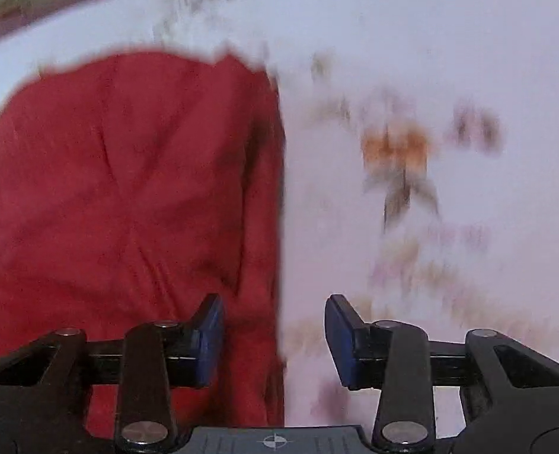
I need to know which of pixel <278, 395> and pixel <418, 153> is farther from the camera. pixel <418, 153>
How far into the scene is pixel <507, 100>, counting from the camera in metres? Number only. 0.325
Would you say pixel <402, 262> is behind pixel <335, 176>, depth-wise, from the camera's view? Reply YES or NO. NO
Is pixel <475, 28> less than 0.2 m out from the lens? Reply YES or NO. NO
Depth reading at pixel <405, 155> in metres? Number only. 0.303
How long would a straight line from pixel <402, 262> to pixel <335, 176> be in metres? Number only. 0.083
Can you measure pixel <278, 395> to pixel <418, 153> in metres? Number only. 0.191
